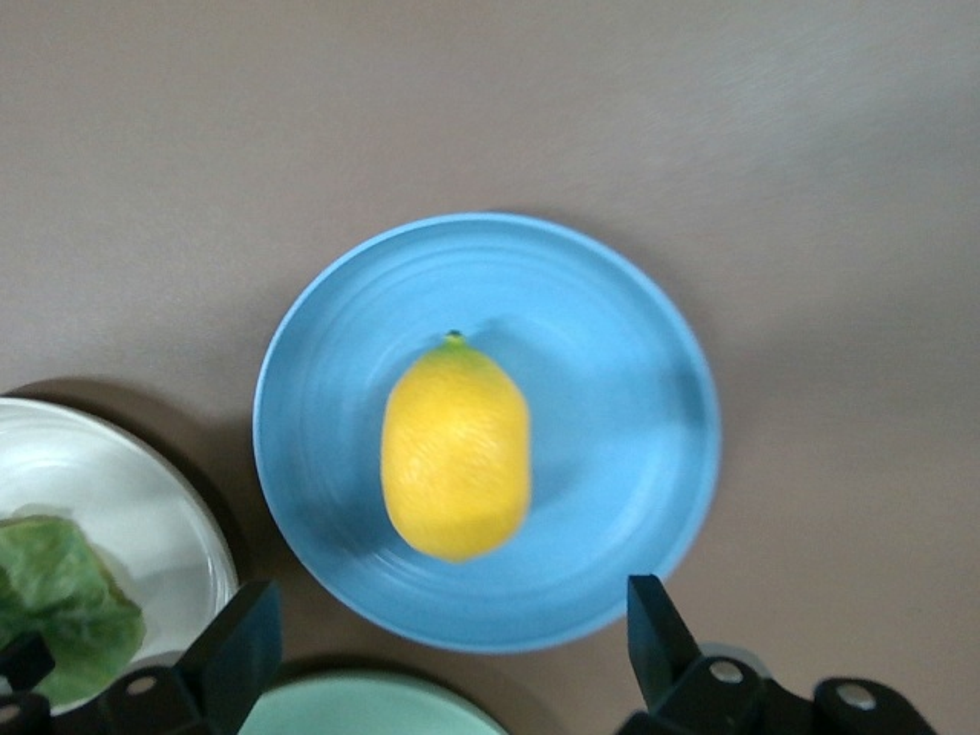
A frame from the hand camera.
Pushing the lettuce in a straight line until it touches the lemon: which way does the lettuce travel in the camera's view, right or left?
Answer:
right
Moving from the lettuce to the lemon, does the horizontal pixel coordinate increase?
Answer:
yes
